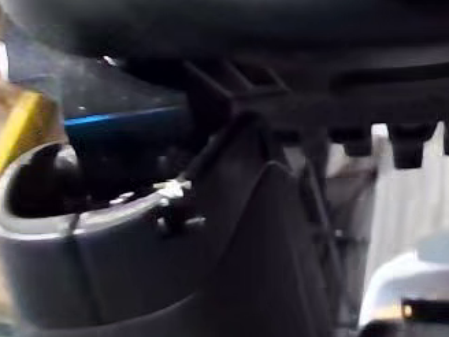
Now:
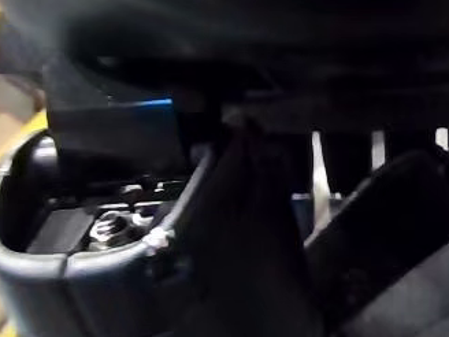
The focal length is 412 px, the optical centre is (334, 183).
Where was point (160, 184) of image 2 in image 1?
moved
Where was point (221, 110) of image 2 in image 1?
on the gripper
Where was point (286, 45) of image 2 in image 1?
on the gripper
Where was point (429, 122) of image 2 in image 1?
on the gripper
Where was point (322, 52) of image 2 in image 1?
on the gripper
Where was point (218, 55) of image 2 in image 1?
on the gripper
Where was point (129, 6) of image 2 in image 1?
on the gripper
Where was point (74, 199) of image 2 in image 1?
on the gripper
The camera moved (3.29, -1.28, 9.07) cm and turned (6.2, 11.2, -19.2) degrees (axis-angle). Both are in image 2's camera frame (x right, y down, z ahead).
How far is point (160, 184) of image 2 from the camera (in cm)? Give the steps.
Match in image 1: it moved, so can't triangulate
Estimated depth ≈ 6.2 cm
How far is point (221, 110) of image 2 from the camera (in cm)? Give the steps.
Match in image 1: it moves with the camera, so can't triangulate
Estimated depth ≈ 6.6 cm
